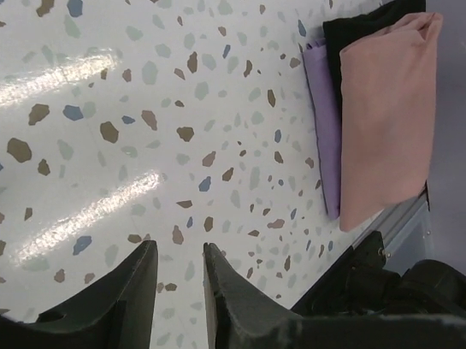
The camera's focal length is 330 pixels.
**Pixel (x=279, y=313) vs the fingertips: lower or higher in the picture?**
Lower.

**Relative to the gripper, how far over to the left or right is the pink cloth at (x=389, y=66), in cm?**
23.4cm to the right.

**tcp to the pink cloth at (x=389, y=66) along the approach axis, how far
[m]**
0.285m.

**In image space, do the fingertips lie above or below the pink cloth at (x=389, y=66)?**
Below.

